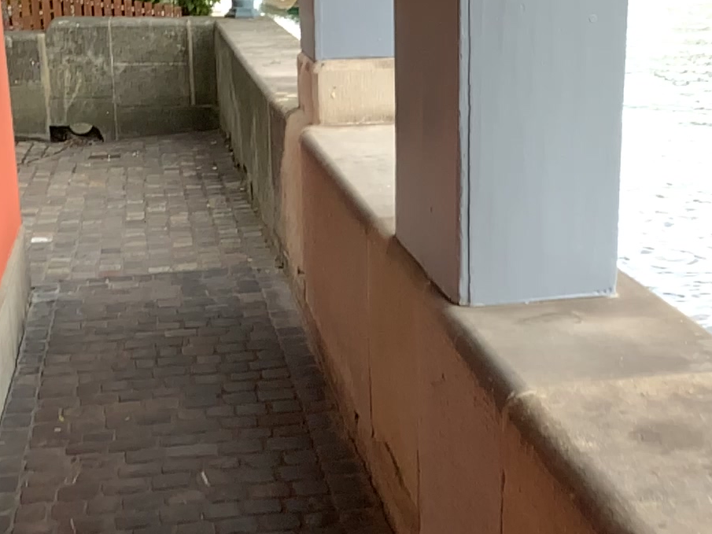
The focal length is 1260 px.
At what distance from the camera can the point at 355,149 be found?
3551 mm

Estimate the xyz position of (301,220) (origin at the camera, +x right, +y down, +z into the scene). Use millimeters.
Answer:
(-182, -154, 4229)

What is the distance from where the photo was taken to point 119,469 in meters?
3.39

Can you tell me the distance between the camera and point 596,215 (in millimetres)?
2341

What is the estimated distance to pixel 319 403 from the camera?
12.5 feet

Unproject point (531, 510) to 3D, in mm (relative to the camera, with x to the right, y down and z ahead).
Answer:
(253, 350, 1812)

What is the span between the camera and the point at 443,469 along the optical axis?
7.66 feet

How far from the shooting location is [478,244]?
7.43 ft

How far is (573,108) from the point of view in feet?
7.41

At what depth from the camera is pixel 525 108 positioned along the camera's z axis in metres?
2.23

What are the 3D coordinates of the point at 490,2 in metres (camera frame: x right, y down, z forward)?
(0.23, -0.45, 2.16)

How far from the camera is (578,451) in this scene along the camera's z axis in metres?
1.72
